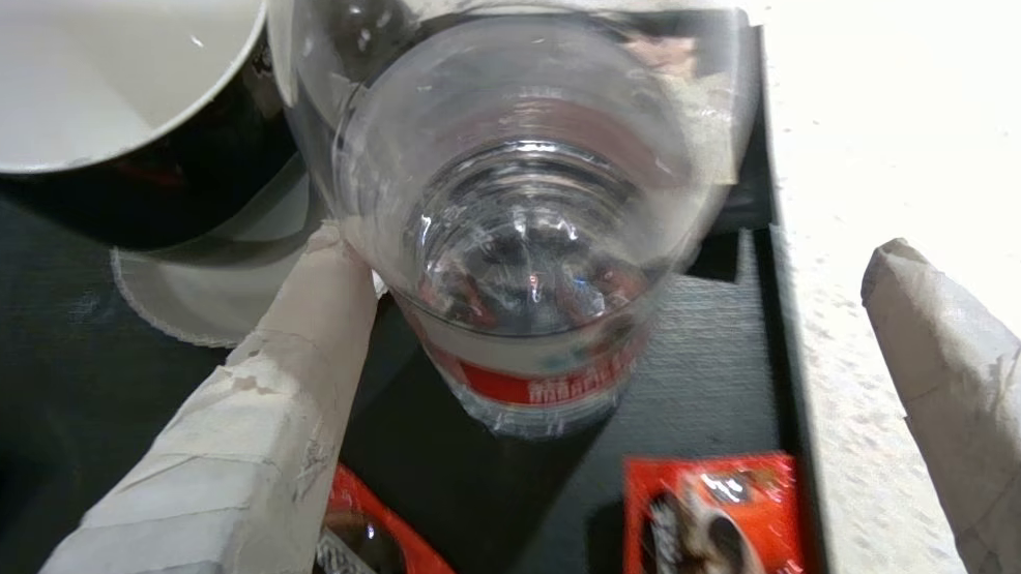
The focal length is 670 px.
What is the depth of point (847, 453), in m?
0.22
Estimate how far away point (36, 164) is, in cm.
13.5
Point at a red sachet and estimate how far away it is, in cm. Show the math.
Pixel: (713, 554)
Opposite edges: (625, 557), (801, 550)
Apparent size = √((801 − 625)² + (557 − 550)²) = 176 px
Actual size ≈ 5.4 cm
Distance = focal length × actual size / apparent size = 670 × 5.4 / 176 = 20.6 cm
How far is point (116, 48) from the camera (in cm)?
14.7
